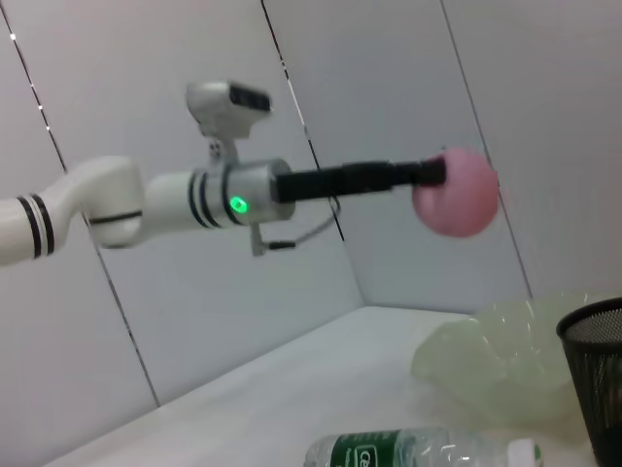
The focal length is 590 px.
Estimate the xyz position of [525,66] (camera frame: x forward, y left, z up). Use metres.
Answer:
(0.635, -0.222, 0.180)

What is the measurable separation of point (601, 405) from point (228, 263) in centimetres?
69.4

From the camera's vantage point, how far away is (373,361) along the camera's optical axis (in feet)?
2.613

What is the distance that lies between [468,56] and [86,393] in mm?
723

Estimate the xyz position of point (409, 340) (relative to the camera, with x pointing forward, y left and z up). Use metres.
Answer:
(0.832, -0.130, -0.148)

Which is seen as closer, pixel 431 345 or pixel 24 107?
pixel 431 345

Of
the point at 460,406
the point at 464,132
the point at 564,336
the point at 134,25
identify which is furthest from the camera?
the point at 134,25

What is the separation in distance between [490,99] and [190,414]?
0.578 meters

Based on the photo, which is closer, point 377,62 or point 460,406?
point 460,406

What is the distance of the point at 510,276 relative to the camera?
2.521ft

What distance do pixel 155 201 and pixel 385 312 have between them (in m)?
0.524

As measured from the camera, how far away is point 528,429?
1.664ft

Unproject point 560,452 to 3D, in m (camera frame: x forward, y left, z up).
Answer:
(0.458, -0.187, -0.168)

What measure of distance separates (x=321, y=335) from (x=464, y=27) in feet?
1.789

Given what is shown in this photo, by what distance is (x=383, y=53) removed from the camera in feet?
2.662

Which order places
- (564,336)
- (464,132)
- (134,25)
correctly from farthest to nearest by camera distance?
(134,25)
(464,132)
(564,336)

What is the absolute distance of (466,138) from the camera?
741mm

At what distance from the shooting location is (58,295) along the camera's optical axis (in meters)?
0.894

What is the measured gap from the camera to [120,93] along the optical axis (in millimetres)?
931

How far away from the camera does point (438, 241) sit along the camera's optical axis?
861mm

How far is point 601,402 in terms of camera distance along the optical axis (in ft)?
1.299

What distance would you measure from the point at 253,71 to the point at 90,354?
534 millimetres

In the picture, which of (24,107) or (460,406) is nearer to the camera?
(460,406)
